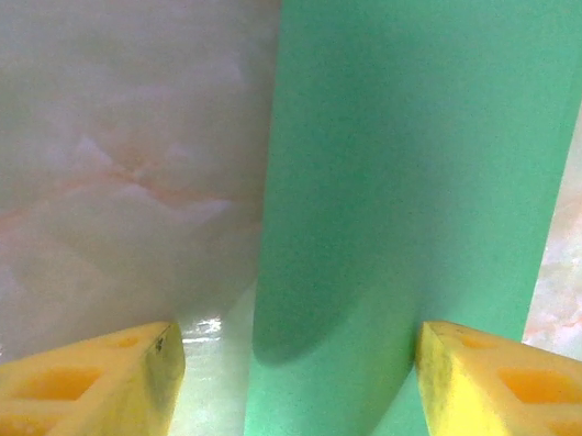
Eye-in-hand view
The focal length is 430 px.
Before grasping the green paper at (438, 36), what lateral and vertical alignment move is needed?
Just 3.0 centimetres right and 5.4 centimetres up.
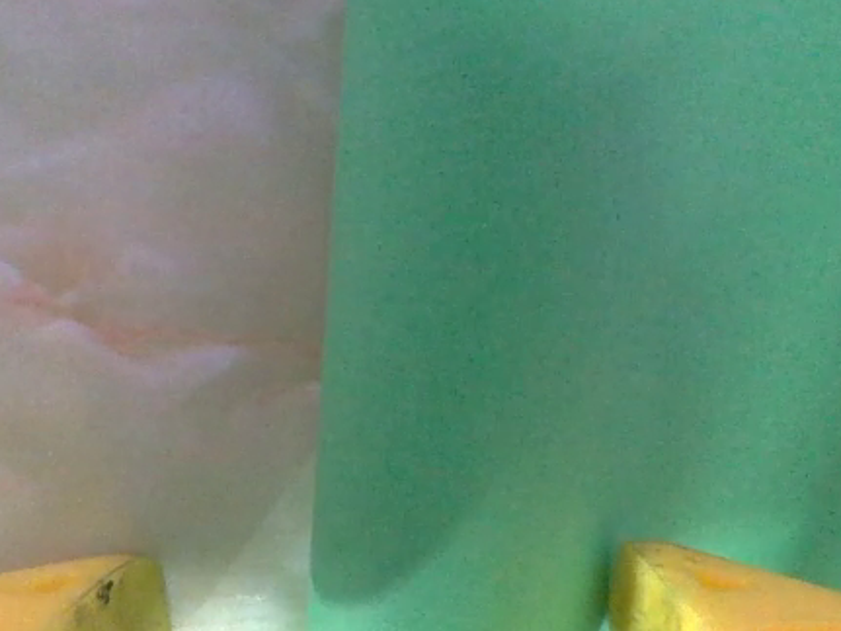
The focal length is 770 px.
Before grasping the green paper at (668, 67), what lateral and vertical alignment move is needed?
Just 3.2 centimetres right and 5.3 centimetres up.
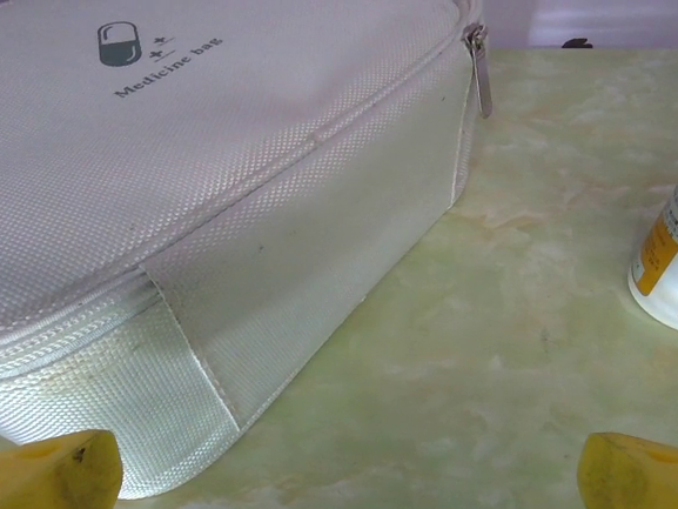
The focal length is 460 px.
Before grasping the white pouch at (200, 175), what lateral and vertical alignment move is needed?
Just 4.2 centimetres left and 3.5 centimetres up.
